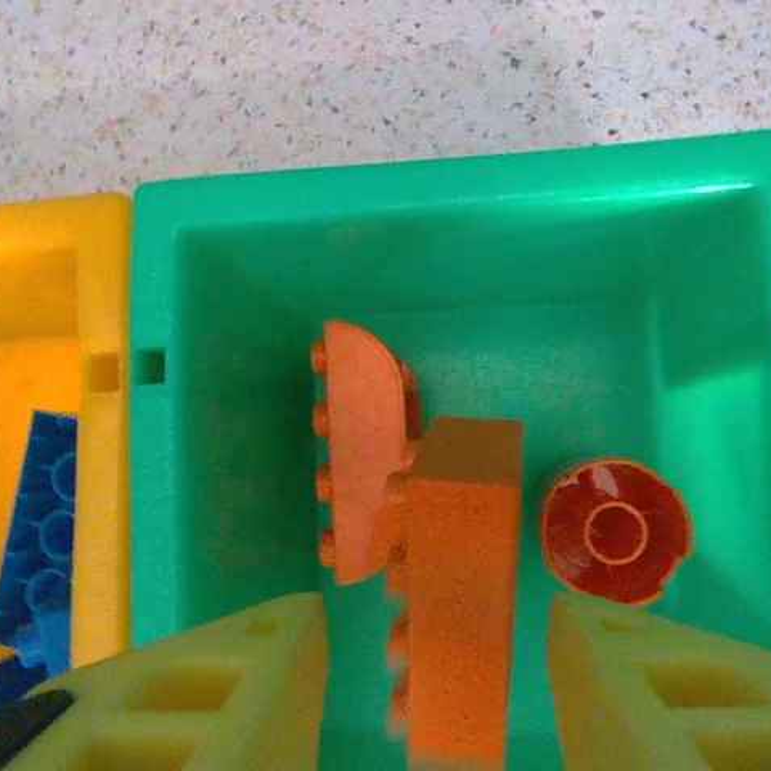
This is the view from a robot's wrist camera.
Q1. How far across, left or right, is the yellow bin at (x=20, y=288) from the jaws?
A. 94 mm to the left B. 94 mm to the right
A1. A. 94 mm to the left

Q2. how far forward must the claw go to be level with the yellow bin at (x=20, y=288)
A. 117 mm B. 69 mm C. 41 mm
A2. B. 69 mm

